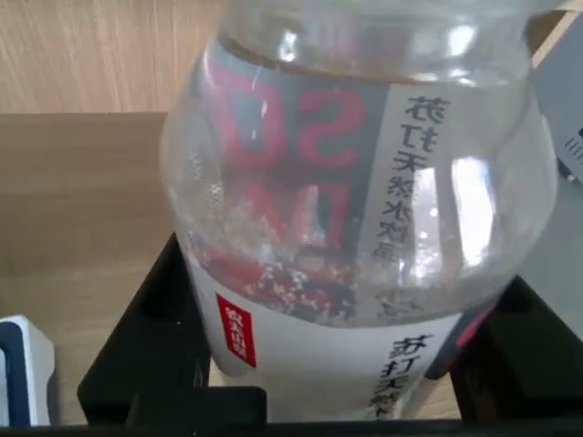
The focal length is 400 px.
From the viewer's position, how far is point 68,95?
44.4 centimetres

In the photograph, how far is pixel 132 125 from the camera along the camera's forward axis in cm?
48.6

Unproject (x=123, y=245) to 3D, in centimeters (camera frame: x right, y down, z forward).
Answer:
(-16.8, 2.7, 39.3)

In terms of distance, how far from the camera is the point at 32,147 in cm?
43.3

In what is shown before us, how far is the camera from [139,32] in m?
0.410

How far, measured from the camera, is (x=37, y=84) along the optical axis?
1.393 ft

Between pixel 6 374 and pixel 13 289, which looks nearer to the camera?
pixel 6 374

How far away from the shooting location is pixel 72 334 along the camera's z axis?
1.092ft

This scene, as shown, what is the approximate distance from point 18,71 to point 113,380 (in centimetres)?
46.4

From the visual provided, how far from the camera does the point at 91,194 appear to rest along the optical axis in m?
0.417

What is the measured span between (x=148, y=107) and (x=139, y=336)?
1.519ft

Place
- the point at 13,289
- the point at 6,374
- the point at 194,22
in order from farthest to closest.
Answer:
the point at 194,22, the point at 13,289, the point at 6,374

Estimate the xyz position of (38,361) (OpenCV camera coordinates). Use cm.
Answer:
(-17.7, 10.0, 27.2)

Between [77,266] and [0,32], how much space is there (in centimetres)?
23.9

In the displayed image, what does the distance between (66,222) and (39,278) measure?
64mm

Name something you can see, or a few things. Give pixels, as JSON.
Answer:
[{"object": "red-and-white label", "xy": [362, 208]}]

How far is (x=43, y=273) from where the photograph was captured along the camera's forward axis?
35.7cm
